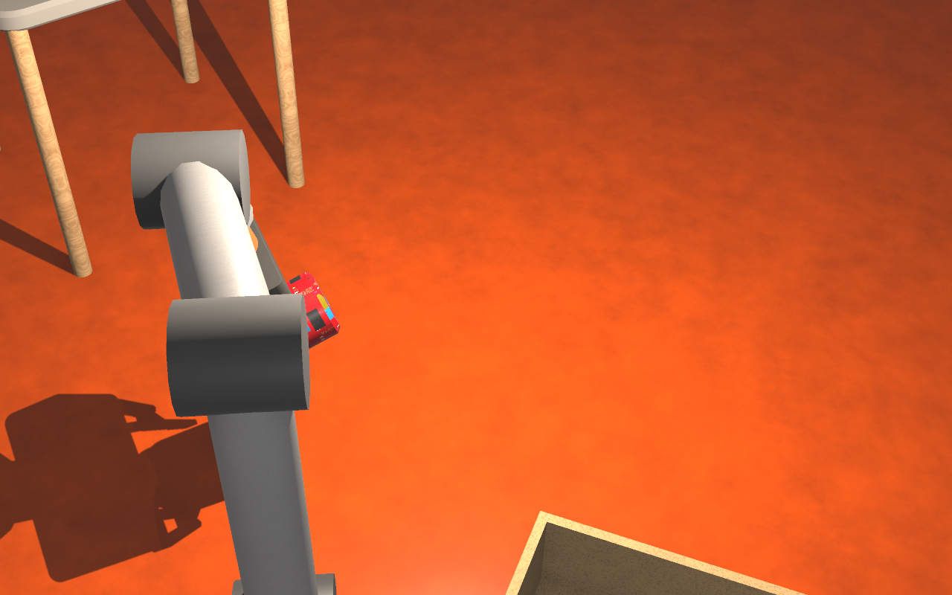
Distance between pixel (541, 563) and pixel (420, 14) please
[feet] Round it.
~4 ft.
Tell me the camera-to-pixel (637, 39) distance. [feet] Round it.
~8 ft.
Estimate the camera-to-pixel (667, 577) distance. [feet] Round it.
~5 ft.
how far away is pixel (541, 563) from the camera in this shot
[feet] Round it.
~5 ft.
